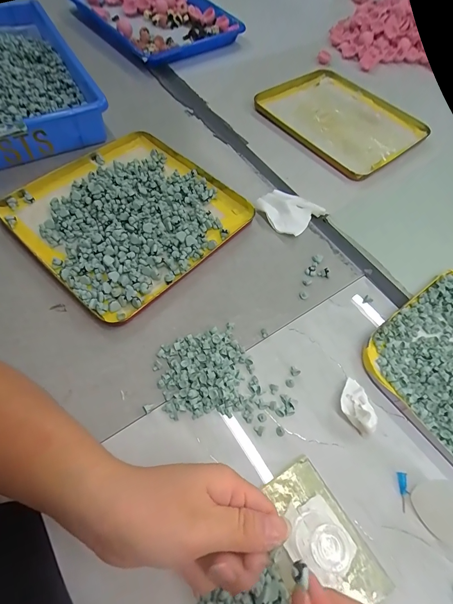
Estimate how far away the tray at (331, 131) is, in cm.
52.8
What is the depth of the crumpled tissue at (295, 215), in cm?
42.6
